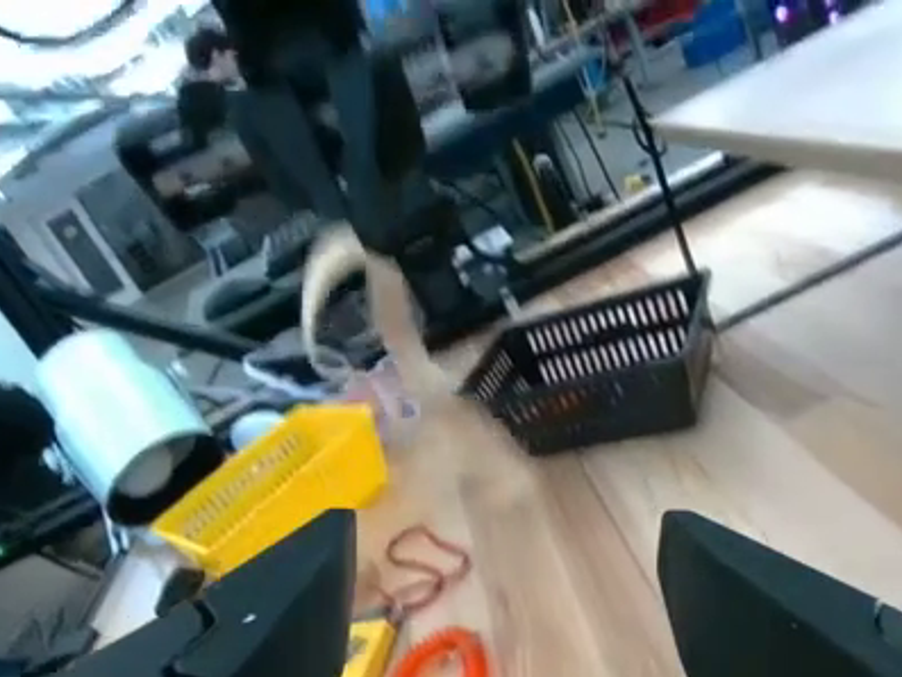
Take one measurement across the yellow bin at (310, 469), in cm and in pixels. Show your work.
Real span ≈ 17.6 cm
Edge pixels: (164, 538), (377, 434)
Span in pixels = √((377 − 164)² + (538 − 434)²) = 237 px
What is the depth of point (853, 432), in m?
0.361
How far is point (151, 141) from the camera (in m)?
0.320
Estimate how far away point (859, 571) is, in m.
0.290
